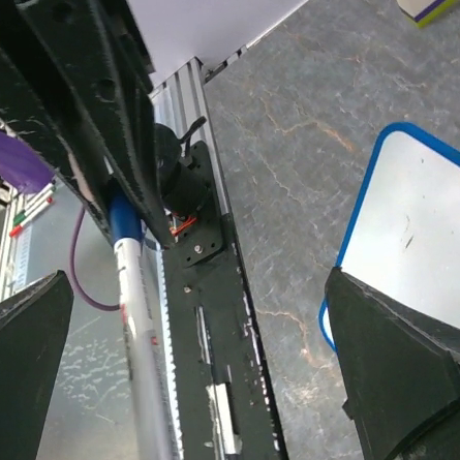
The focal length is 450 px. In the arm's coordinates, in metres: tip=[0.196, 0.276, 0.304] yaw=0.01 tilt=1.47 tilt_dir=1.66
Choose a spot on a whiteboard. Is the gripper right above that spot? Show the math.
Whiteboard: at (459, 245)
Spot straight below the gripper: (430, 409)
Offset right in the image ≈ 0.066 m
Offset up in the image ≈ 0.061 m
Image right, in the arm's axes = (cos(yaw), sin(yaw)) = (cos(0.01), sin(0.01)) = (1.000, 0.010)
Image up, in the arm's axes = (-sin(yaw), cos(yaw)) = (-0.010, 1.000)
Move = offset right × image right + offset up × image up = 0.066 × (1.000, 0.010) + 0.061 × (-0.010, 1.000) = (0.065, 0.062) m
Target = tip + move = (0.196, 0.276) + (0.065, 0.062) = (0.261, 0.338) m
Distance to move = √(0.065² + 0.062²) = 0.090 m
Lined up (within 0.02 m)? 0.090 ≥ 0.02, so no
